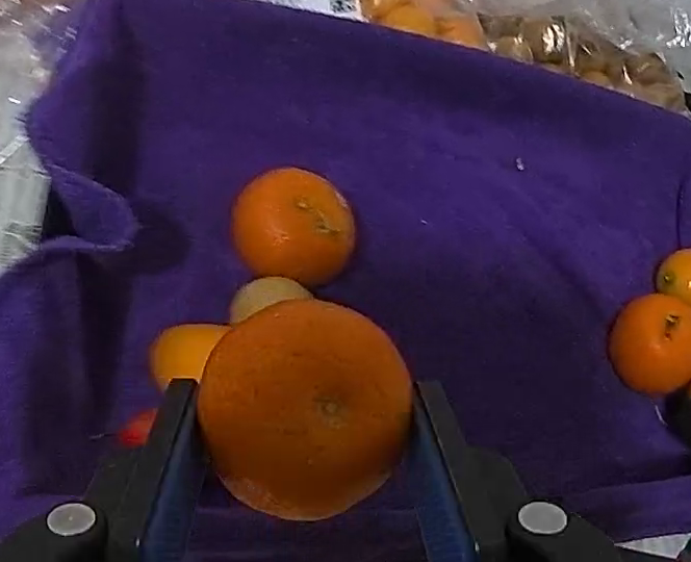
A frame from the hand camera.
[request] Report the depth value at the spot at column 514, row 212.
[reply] 11.1 inches
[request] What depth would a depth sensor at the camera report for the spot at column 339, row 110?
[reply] 10.8 inches
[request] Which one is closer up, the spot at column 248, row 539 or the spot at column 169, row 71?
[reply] the spot at column 248, row 539
